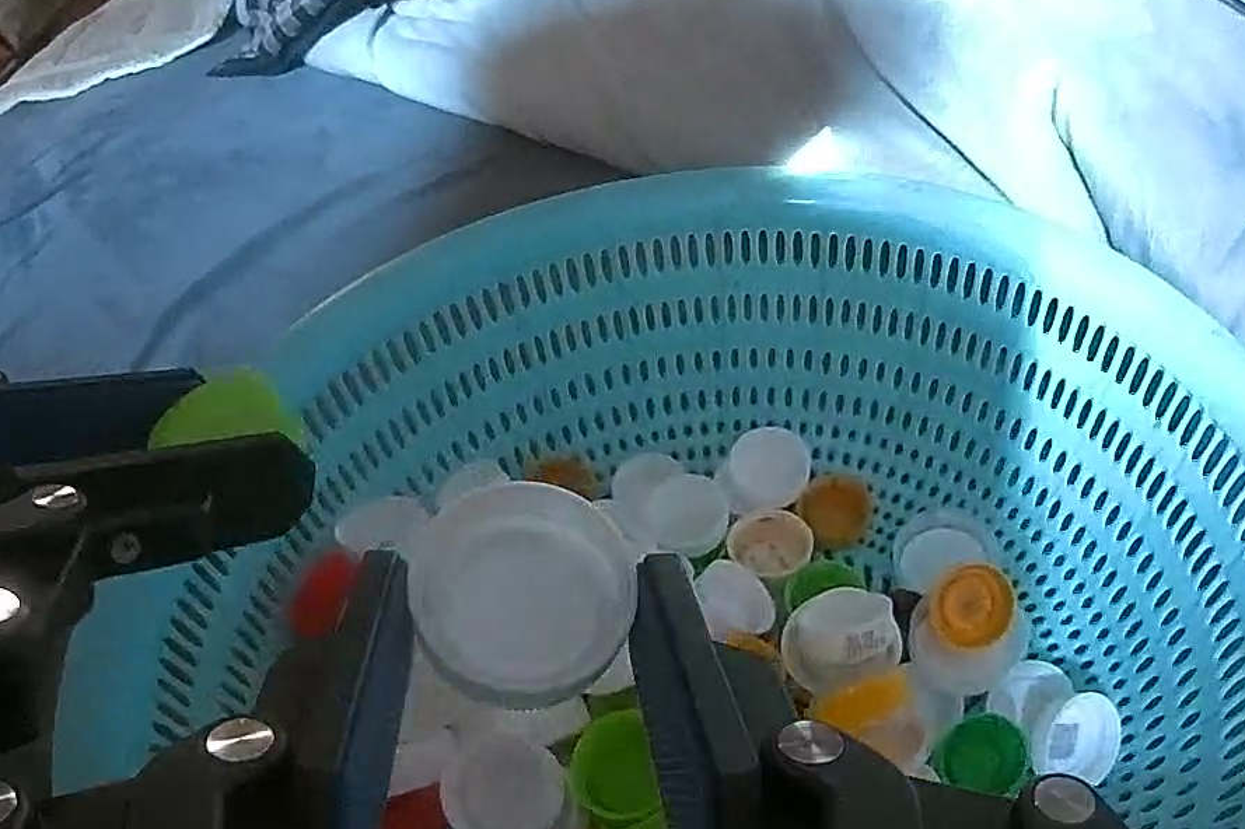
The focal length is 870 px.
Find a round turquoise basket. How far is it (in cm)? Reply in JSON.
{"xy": [1156, 367], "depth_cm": 22.2}
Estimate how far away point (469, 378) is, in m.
0.327
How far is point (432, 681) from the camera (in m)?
0.224
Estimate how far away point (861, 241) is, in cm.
30.4
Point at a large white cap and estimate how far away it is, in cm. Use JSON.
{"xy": [524, 608], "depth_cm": 11.3}
